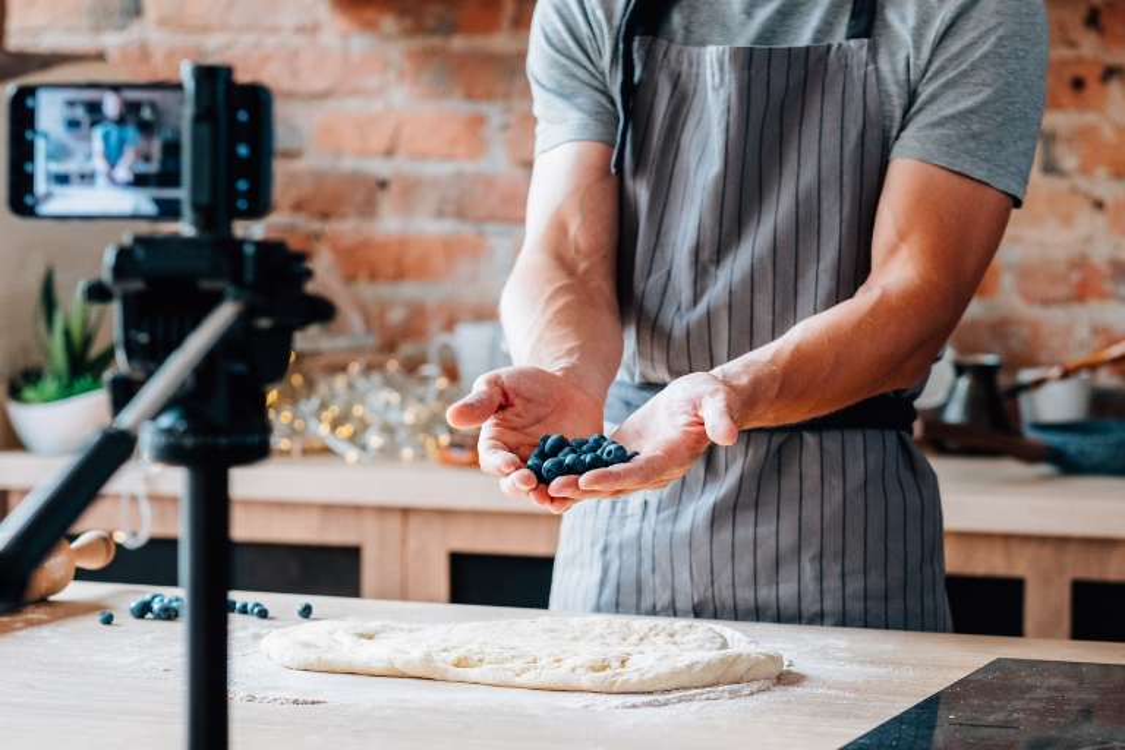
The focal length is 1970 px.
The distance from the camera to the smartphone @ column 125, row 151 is 1.15 meters.
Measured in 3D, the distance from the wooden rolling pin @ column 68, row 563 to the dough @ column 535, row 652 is 0.46 meters.
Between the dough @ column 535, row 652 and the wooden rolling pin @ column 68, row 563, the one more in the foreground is the dough.
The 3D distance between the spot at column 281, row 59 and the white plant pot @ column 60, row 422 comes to 0.61 meters.
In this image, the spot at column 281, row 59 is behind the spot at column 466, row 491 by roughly 0.49 meters.
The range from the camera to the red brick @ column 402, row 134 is 2.65 meters.
